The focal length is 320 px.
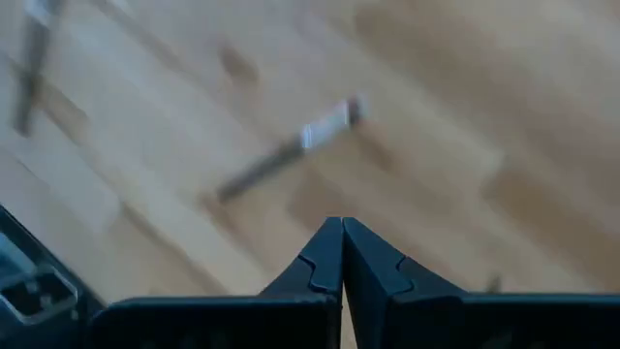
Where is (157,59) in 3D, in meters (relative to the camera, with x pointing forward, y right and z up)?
(0.265, -0.134, 0.097)

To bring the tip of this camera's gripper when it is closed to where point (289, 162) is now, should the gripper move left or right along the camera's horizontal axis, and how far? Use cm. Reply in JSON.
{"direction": "left", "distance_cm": 3.2}

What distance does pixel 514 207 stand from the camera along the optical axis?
0.718ft

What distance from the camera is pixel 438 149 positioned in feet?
0.74

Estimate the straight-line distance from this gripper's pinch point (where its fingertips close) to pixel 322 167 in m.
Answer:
0.14

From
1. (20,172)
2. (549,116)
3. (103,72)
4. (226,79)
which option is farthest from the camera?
(20,172)

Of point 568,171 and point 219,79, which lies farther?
point 219,79

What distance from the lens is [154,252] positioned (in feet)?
0.92

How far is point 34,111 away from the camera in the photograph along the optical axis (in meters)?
0.29

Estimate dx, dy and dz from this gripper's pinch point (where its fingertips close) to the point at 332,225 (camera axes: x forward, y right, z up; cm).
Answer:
(-1.0, -0.5, 0.3)

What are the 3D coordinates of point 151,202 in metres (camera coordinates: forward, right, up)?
(0.276, -0.144, -0.024)

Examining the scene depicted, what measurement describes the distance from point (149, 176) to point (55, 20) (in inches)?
6.54

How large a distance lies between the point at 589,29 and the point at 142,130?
0.34m

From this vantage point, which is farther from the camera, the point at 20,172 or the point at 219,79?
the point at 20,172

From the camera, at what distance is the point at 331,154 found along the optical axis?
9.50 inches

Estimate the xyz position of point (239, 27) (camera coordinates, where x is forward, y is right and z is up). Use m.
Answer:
(0.248, -0.060, 0.116)

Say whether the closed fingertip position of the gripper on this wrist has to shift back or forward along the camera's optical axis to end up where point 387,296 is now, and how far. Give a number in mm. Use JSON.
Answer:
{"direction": "back", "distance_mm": 48}

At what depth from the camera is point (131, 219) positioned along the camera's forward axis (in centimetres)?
28.2

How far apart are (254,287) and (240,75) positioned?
173mm

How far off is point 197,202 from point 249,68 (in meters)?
0.12

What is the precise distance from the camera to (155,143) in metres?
0.27

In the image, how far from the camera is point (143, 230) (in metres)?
0.28

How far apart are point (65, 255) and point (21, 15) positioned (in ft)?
0.74

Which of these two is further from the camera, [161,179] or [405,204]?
[161,179]

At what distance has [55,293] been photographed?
0.27 m

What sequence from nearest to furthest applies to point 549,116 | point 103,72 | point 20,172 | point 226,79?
point 549,116
point 226,79
point 103,72
point 20,172

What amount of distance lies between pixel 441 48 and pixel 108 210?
1.013 ft
